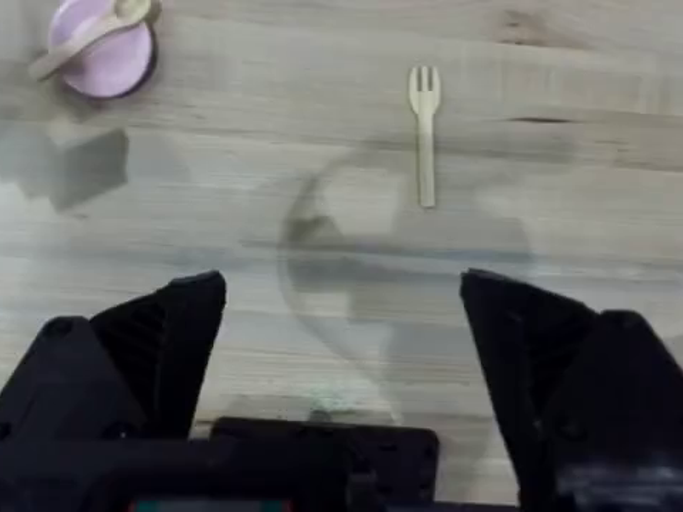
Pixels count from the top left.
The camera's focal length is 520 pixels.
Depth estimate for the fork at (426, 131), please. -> 16.7 inches
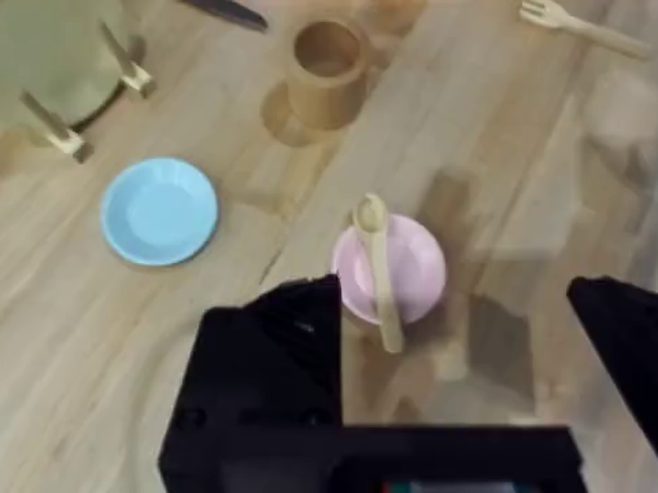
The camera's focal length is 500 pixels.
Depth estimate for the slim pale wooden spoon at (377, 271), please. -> 13.5 inches
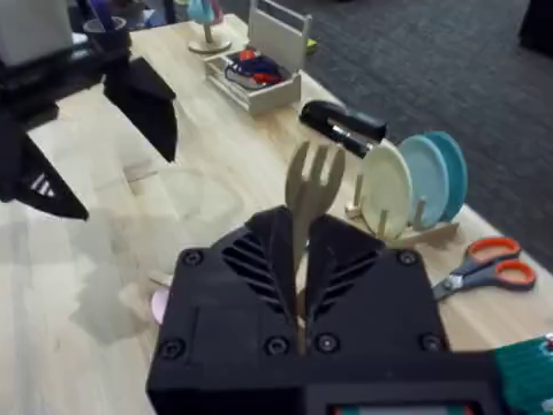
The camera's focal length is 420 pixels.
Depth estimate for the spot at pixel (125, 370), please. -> 16.7 inches
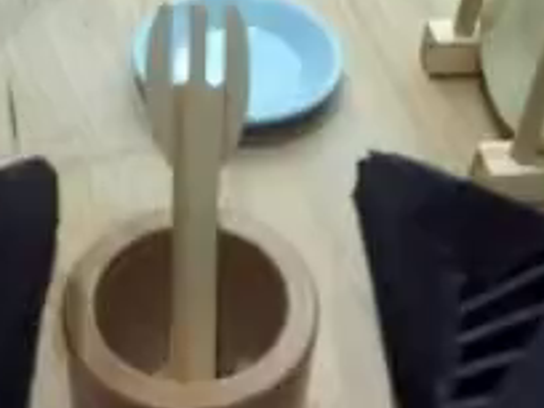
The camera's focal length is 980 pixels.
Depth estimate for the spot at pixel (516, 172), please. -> 12.5 inches
